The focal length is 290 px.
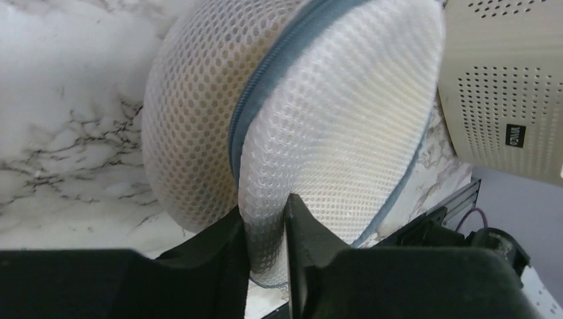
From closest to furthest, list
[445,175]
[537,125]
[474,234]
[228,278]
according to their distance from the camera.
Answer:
[228,278]
[537,125]
[474,234]
[445,175]

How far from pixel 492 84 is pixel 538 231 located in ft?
1.636

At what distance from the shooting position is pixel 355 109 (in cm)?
14.5

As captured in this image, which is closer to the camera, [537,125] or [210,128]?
[210,128]

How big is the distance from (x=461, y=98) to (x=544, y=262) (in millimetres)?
525

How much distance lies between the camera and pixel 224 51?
0.112m

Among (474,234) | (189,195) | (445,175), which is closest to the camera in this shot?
(189,195)

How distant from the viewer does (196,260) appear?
0.214 ft

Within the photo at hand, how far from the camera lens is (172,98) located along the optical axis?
0.122m

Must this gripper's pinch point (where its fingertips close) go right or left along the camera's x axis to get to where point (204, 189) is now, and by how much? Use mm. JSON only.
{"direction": "left", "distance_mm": 31}

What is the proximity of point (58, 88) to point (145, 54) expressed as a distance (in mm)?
47

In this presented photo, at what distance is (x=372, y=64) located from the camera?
0.421ft

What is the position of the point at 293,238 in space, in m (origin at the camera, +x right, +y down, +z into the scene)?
(0.003, 0.024, 0.092)

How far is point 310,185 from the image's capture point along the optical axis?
0.153 m

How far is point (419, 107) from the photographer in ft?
0.594

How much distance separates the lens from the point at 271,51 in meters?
0.098

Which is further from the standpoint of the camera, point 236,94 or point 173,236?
point 173,236

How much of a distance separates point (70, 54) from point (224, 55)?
0.291ft

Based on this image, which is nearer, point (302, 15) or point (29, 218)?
point (302, 15)

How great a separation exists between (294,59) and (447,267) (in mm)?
80

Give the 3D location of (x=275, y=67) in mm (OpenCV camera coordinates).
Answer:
(-3, -32, 96)

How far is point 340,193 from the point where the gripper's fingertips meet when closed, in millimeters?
49

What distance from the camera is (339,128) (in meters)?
0.145

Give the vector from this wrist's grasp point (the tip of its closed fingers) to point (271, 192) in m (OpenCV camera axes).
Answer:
(0.002, -0.007, -0.037)

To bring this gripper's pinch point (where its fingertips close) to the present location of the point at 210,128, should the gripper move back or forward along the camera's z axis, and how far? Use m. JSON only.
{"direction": "back", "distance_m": 0.025}

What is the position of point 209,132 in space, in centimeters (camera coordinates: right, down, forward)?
(-3.2, -1.3, 12.5)

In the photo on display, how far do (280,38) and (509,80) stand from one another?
0.374 meters
